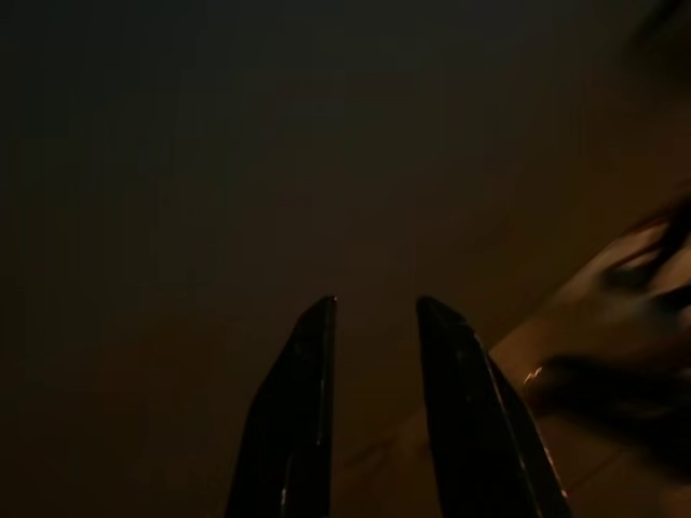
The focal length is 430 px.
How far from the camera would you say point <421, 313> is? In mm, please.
around 103 millimeters
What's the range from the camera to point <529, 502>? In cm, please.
around 6.0 centimeters
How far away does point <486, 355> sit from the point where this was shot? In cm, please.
around 8.4 centimeters
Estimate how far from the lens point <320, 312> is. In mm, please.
around 100 millimeters
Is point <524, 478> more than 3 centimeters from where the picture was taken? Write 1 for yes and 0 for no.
1
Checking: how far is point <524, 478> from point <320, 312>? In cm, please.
around 5.4 centimeters
